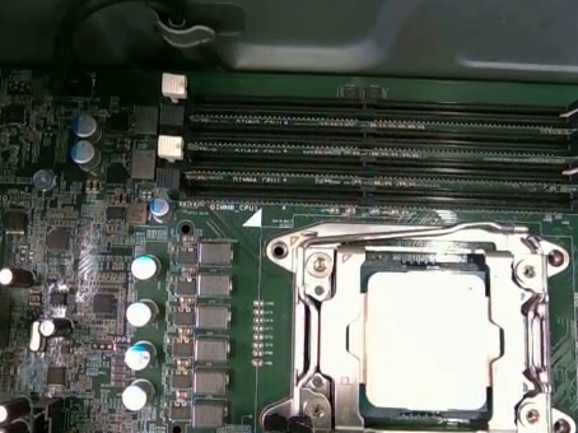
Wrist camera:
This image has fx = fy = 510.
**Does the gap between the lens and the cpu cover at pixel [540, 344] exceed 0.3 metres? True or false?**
False.

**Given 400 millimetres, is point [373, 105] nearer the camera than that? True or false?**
True.

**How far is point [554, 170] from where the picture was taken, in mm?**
About 180 millimetres.

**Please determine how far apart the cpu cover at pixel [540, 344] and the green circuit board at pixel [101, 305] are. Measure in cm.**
About 14.5 centimetres apart.

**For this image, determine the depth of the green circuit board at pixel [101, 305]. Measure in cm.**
16.3 centimetres, roughly.

